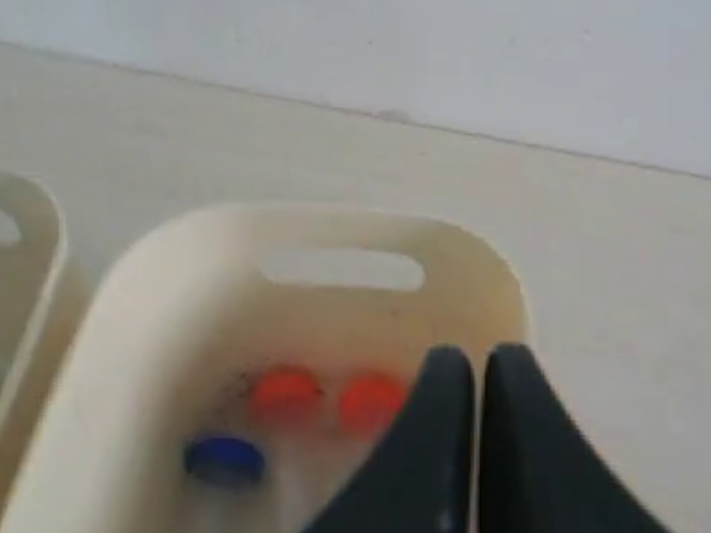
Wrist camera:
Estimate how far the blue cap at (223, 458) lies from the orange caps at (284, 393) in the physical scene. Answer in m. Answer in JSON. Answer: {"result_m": 0.045}
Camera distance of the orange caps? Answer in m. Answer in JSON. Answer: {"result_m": 0.481}
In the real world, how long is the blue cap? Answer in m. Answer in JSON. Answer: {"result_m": 0.039}
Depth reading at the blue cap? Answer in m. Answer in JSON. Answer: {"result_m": 0.450}
